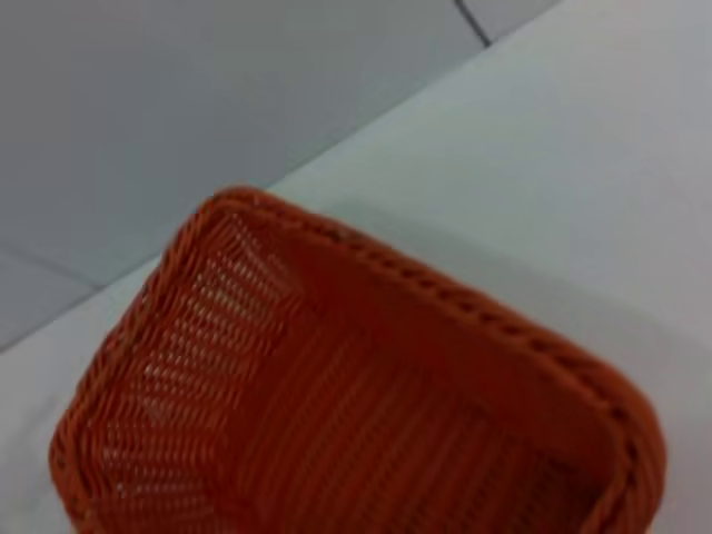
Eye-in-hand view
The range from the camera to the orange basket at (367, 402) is 39.6 centimetres.
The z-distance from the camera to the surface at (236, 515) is 40.9 centimetres.
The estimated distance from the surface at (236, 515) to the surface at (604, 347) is 23.6 centimetres.
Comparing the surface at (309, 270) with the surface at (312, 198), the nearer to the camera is the surface at (309, 270).
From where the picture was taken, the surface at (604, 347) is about 33.6 centimetres away.
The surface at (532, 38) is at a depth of 43.1 centimetres.
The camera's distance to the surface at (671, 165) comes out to 35.4 centimetres.
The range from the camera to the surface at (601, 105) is 38.9 centimetres.
